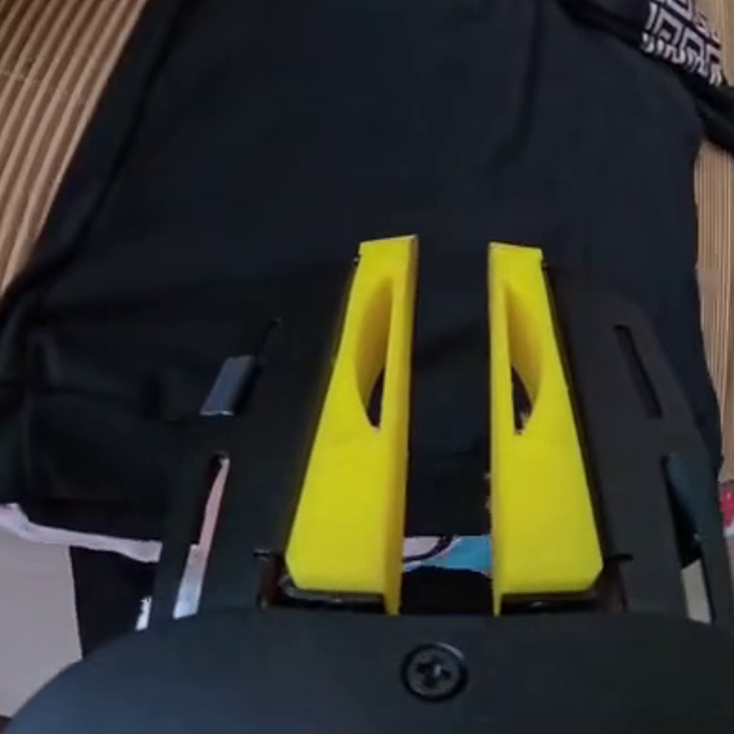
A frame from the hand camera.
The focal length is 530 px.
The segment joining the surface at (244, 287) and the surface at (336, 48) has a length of 0.134 meters.
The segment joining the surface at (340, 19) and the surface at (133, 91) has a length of 0.116 meters.
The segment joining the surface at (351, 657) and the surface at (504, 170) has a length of 0.291 meters.
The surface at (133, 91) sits 0.210 meters from the camera.
